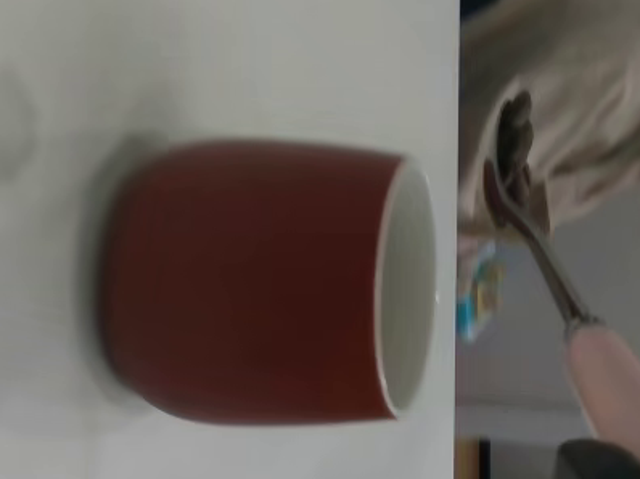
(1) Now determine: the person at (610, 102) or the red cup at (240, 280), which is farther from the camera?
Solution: the person
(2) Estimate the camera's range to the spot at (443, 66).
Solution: 77.6 centimetres
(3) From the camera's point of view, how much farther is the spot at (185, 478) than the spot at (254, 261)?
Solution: 8.6 centimetres
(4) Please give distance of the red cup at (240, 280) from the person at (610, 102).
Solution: 104.2 centimetres
